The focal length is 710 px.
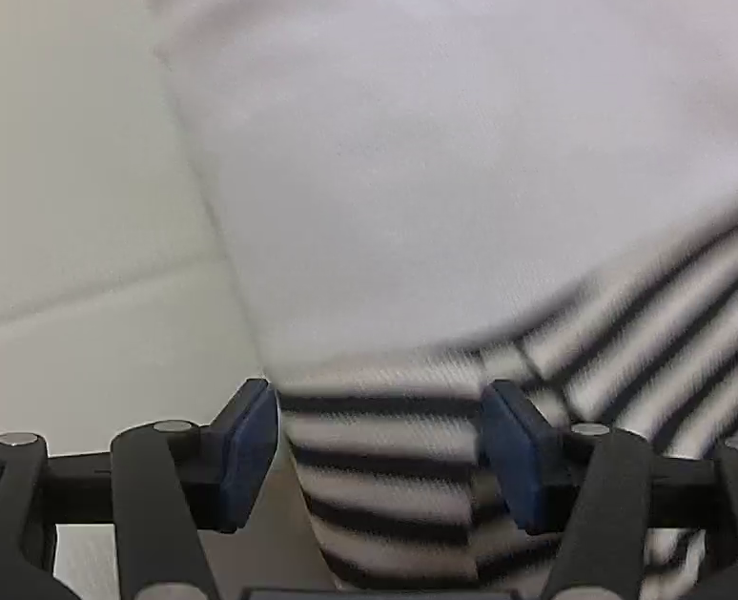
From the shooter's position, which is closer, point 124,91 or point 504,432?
point 504,432

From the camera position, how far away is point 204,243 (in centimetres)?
23.0

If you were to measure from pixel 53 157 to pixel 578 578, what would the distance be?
0.722 ft

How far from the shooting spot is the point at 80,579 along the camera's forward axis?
7.33 inches

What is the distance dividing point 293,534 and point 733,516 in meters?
0.16

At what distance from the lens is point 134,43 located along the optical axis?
0.806 ft

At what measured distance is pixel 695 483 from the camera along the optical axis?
0.09m

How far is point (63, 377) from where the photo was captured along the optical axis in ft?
0.68

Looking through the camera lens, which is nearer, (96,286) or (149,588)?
(149,588)

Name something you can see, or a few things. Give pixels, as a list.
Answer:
- white-and-striped garment (480, 122)

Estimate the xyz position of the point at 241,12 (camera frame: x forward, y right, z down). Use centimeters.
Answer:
(17.3, -3.4, -7.5)

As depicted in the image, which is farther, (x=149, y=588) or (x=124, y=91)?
(x=124, y=91)

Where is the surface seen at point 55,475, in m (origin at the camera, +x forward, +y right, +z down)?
(0.093, -0.045, 0.026)

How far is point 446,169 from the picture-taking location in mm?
161

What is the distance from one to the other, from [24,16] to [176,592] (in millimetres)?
250

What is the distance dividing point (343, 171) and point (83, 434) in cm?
11.8

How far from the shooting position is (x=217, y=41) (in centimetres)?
17.5

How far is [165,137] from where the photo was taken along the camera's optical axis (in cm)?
23.9
